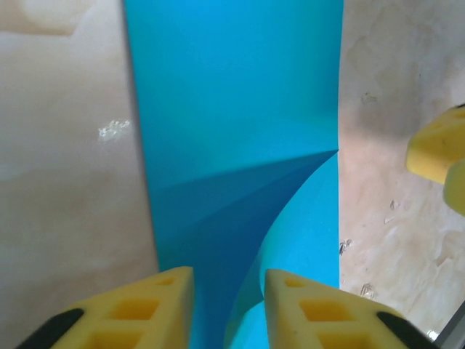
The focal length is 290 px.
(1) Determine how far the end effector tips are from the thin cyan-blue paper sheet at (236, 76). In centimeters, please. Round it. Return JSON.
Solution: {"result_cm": 7}
